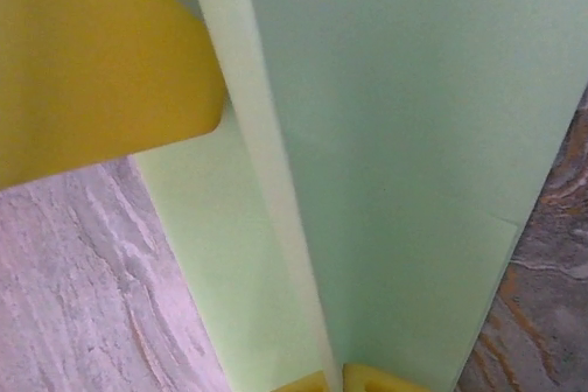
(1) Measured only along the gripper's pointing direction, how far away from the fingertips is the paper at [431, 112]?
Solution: ~0.011 meters
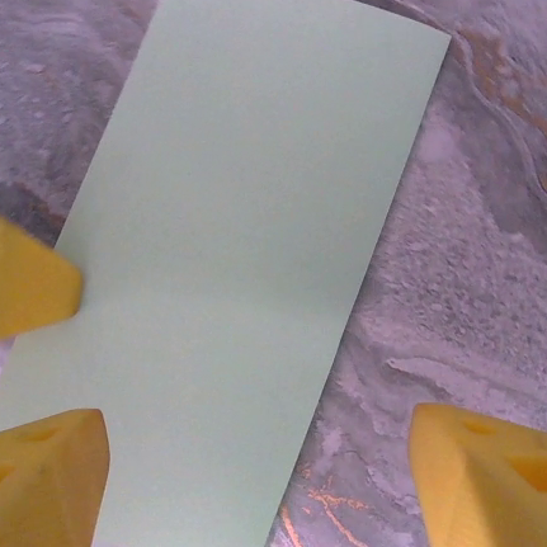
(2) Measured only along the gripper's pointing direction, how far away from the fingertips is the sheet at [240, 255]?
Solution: ~0.095 meters
